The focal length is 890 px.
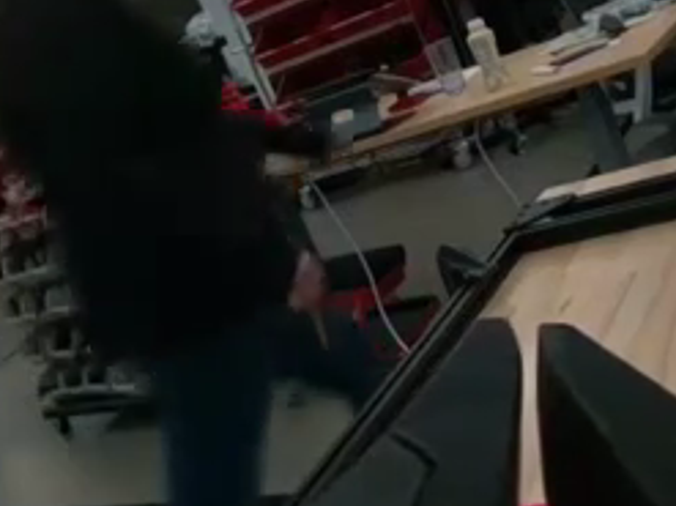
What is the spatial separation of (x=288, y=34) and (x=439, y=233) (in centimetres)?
173.1

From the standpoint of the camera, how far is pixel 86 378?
3.62 metres

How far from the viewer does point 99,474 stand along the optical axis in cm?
322.2

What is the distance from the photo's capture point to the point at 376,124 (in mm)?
2503

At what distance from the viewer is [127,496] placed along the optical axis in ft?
9.66

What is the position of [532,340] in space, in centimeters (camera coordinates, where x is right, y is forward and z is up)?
(14.7, 65.5, -6.5)

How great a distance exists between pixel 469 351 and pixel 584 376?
0.01 metres

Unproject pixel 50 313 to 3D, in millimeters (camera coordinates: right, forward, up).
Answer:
(-1087, 3570, -226)

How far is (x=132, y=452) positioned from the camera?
327.6 centimetres

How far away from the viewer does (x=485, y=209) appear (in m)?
3.70

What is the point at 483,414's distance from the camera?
0.258 feet

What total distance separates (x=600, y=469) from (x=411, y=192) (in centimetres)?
447.3

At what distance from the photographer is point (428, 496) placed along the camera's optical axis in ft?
0.21

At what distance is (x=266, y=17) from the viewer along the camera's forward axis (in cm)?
479.5

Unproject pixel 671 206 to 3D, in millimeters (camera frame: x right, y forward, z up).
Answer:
(299, 762, 41)
